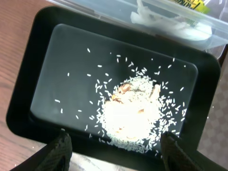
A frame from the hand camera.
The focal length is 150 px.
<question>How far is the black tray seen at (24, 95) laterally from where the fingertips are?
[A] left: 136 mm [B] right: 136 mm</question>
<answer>[A] left: 136 mm</answer>
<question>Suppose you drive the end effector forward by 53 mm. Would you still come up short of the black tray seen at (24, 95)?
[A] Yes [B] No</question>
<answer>[A] Yes</answer>
